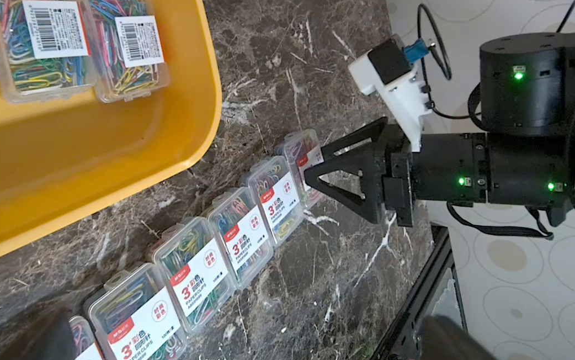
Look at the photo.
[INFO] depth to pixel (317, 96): 17.8 inches.
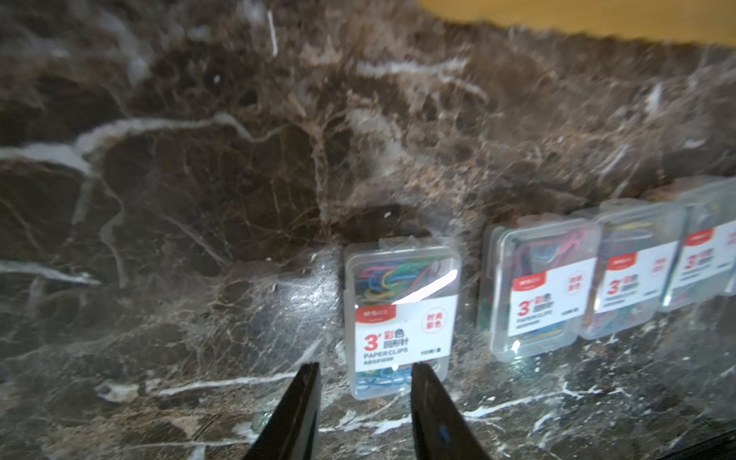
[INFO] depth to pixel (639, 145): 5.6 inches.
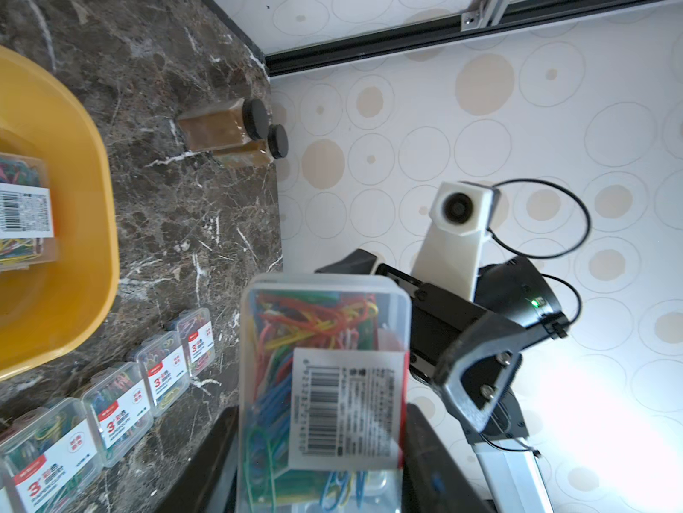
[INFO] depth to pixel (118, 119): 10.4 inches.
